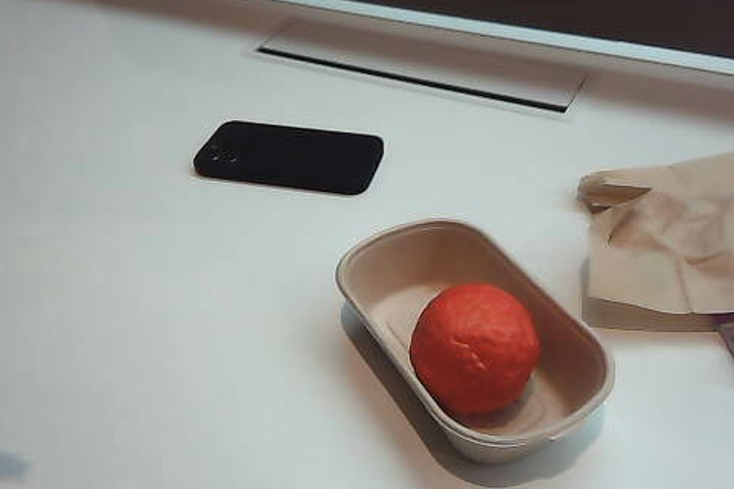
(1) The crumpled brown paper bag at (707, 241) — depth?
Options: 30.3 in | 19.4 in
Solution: 19.4 in
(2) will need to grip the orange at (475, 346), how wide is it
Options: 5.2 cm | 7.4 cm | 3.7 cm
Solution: 7.4 cm
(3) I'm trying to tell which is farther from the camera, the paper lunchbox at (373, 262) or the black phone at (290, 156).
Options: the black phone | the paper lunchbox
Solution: the black phone
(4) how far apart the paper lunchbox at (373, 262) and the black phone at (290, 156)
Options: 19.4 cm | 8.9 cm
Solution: 19.4 cm
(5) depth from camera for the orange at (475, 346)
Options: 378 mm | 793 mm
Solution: 378 mm
